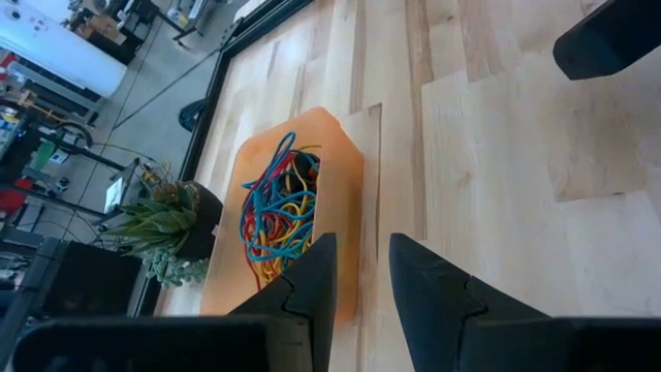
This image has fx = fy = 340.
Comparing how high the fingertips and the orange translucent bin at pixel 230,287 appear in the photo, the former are higher.
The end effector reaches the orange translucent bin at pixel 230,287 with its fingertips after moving 107 mm left, 139 mm down and 166 mm forward.
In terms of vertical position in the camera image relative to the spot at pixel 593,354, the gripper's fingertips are further up.
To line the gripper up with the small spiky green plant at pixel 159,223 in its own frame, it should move 190 mm left and 95 mm down.
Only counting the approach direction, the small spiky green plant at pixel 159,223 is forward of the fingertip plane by 213 mm.
